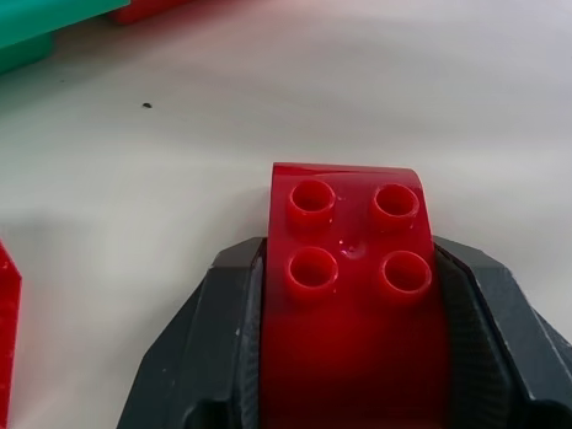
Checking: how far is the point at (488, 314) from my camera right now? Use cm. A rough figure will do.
7
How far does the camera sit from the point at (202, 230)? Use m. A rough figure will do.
0.11
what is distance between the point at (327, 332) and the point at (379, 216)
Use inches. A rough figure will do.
1
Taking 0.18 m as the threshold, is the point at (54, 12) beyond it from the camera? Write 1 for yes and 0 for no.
0
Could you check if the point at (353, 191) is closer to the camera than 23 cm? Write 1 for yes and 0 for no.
1
